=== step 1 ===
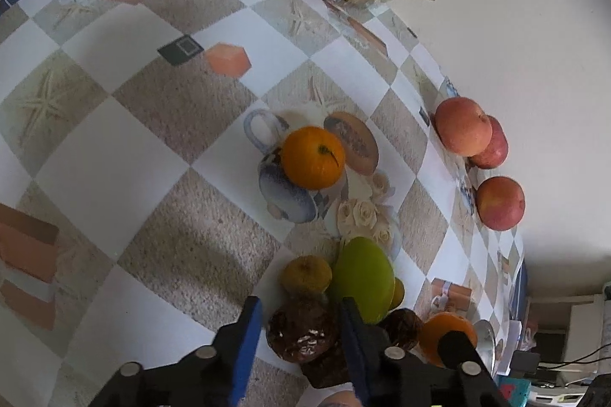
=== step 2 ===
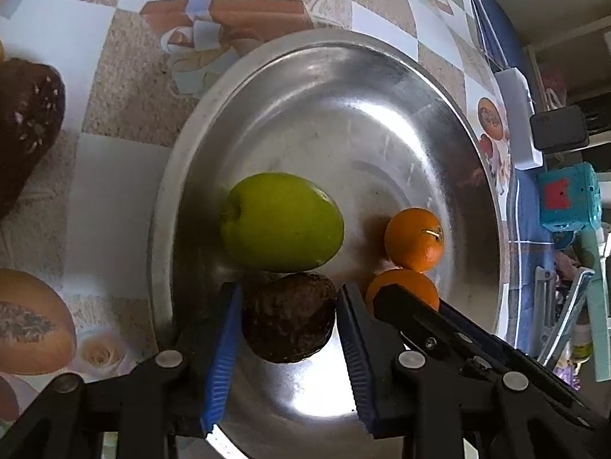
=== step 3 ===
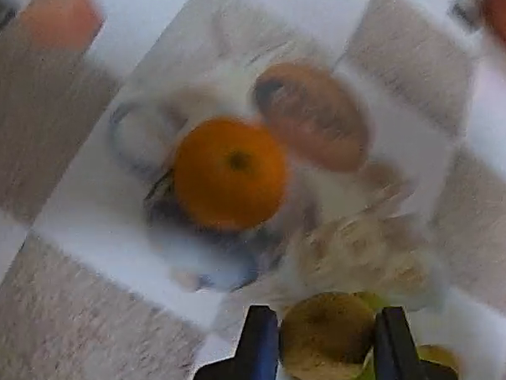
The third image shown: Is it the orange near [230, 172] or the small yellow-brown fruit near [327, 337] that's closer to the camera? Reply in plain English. The small yellow-brown fruit is nearer.
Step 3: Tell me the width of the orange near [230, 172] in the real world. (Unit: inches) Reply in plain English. 1.5 in
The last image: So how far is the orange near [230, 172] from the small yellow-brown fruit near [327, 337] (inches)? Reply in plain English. Roughly 2.3 in in a straight line.
